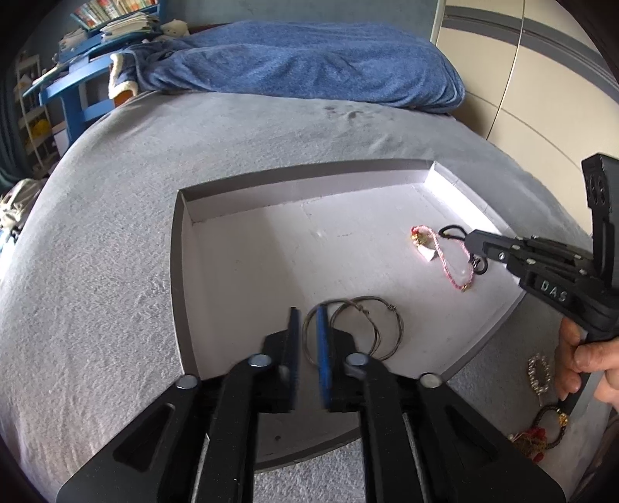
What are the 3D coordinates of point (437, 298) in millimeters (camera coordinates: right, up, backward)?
(99, -33, -164)

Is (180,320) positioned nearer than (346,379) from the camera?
No

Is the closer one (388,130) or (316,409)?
(316,409)

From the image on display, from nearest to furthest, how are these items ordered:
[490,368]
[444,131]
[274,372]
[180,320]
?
[274,372] → [180,320] → [490,368] → [444,131]

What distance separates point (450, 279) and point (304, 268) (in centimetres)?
12.4

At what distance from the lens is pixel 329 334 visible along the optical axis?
9.3cm

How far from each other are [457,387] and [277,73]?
868mm

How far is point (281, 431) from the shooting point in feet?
0.316

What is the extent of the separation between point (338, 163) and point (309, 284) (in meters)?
0.119

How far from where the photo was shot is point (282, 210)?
20.9cm

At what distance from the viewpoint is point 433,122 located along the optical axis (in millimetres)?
641

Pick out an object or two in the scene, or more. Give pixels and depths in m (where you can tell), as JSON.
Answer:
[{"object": "blue blanket", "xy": [310, 66], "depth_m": 0.616}, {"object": "shallow white tray", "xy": [186, 271]}, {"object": "grey bedspread", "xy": [97, 271]}, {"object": "pearl bracelet", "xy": [540, 373]}, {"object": "silver bangle", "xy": [310, 341]}, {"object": "pink bracelet", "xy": [445, 263]}]

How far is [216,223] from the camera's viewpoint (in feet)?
0.624

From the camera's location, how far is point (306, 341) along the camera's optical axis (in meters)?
0.133

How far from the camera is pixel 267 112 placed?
423mm

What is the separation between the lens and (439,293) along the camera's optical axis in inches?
6.56

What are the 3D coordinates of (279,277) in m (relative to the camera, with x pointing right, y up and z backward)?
(-0.021, -0.015, -0.162)

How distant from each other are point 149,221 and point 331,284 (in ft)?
0.572
